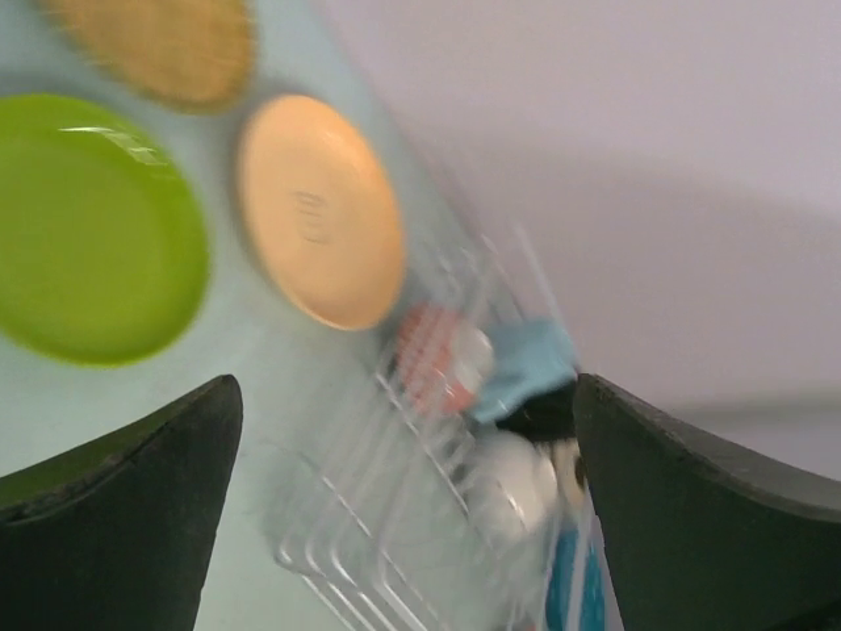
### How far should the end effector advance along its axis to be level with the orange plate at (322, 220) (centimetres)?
30.1

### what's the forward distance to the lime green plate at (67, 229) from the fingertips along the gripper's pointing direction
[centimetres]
15.1

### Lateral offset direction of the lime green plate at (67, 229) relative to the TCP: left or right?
left

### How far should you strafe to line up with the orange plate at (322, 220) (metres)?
left by 0.077

